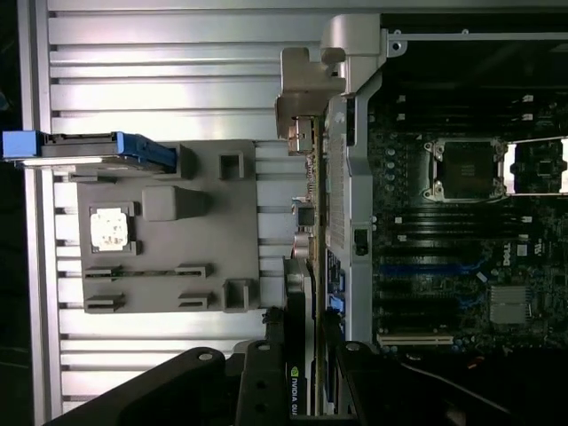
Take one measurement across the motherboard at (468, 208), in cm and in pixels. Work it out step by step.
Physical size ~ 30.7 cm
Edges: (468, 90), (468, 351)
Size in the image = 351 - 90 = 261 px
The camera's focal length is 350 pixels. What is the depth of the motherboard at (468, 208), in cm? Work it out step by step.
Distance = focal length * physical size / size in the image = 350 * 30.7 / 261 = 41.2 cm
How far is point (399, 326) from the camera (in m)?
0.416
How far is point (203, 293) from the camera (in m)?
0.425
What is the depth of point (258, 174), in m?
0.429
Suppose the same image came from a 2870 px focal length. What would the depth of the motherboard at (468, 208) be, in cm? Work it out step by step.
Distance = focal length * physical size / size in the image = 2870 * 30.7 / 261 = 337.6 cm
